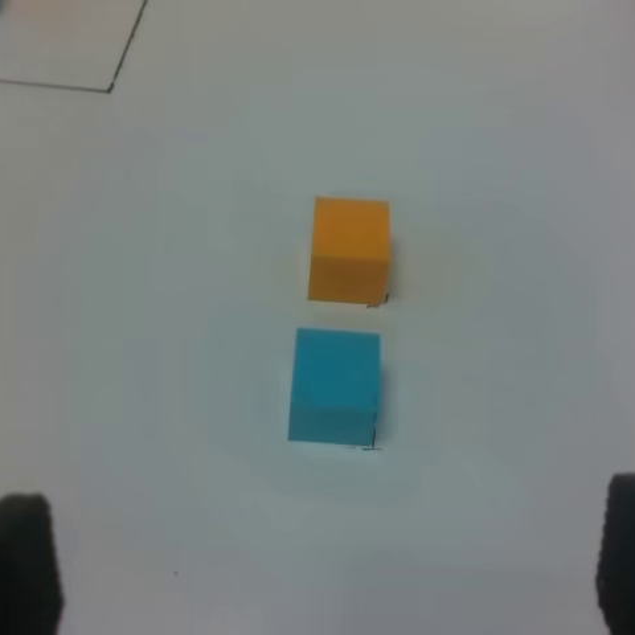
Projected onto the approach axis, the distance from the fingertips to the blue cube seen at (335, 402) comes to 22.1 centimeters.
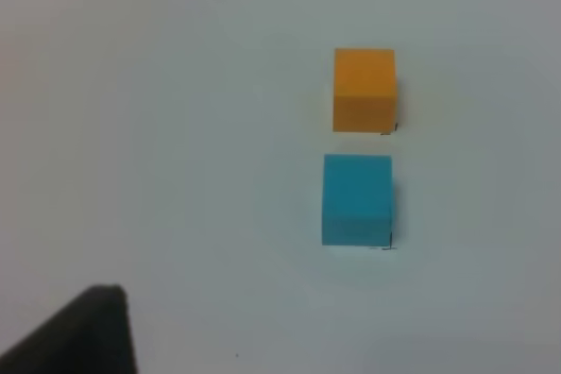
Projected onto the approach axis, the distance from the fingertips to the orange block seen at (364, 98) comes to 28.9 centimeters.
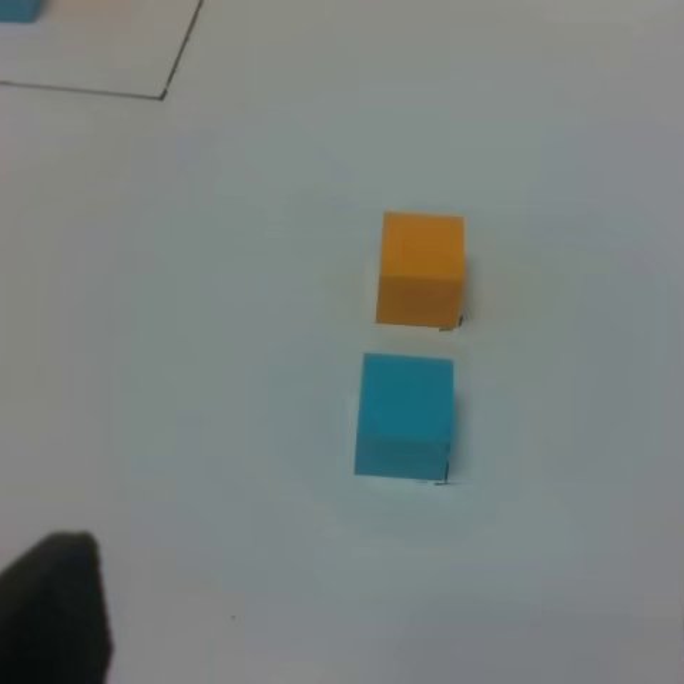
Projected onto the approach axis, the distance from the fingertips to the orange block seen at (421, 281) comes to 28.9 centimeters.
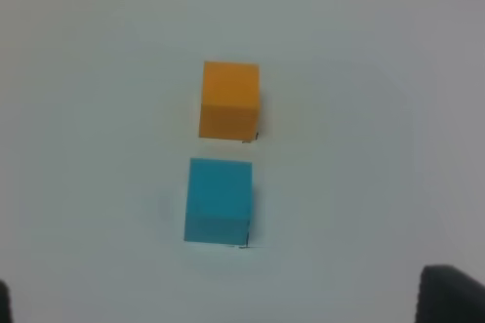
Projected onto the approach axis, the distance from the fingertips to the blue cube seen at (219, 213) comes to 22.1 centimeters.
